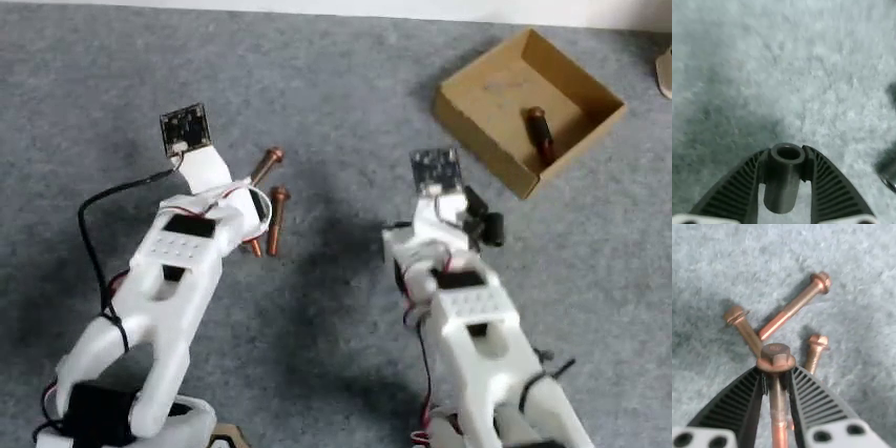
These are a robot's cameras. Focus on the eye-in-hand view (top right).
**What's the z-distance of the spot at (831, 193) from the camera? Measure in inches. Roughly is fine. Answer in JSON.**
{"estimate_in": 3}

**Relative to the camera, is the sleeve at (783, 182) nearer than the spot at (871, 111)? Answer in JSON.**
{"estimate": true}

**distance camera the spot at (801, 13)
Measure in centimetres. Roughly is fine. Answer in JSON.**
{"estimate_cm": 19}

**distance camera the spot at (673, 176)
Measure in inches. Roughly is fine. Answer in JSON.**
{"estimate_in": 6}

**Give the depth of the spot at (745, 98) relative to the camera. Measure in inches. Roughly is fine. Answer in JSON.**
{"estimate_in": 7}

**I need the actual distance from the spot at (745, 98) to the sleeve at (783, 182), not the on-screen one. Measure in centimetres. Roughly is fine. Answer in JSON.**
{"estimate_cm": 8}

